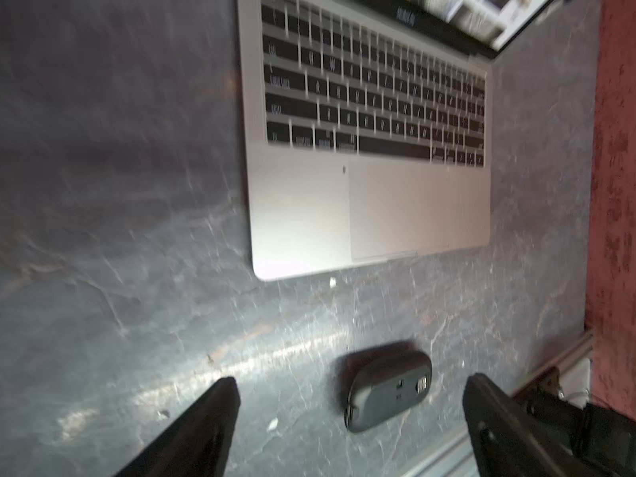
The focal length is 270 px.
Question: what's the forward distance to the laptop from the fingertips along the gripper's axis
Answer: Something like 208 millimeters.

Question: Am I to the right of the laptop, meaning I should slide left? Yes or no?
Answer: No

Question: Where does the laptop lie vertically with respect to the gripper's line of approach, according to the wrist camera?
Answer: Just 92 millimeters up.

